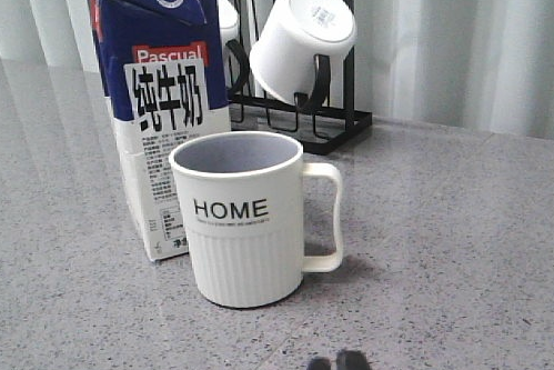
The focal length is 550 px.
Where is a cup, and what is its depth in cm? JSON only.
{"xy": [248, 217], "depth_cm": 32.2}
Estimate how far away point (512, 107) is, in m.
0.666
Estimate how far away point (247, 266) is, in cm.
34.1
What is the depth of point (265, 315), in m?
0.356
